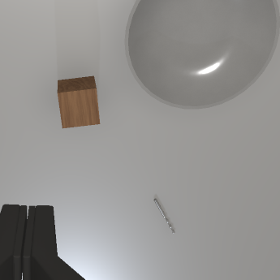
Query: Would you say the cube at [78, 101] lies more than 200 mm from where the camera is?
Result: Yes
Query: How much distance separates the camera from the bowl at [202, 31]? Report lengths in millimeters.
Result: 425
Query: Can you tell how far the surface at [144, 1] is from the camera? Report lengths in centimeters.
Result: 38.8
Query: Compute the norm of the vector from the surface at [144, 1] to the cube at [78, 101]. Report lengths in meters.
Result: 0.101
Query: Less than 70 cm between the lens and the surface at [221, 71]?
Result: Yes
